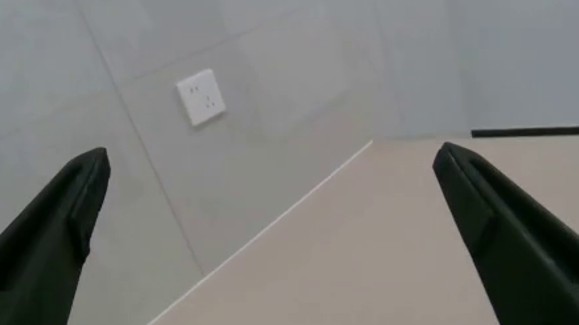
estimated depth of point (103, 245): 68 centimetres
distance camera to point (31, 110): 61 centimetres
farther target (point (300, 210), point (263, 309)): Point (300, 210)
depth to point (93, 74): 68 centimetres
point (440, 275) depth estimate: 68 centimetres
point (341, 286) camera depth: 73 centimetres
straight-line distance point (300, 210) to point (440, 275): 42 centimetres
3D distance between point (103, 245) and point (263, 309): 29 centimetres
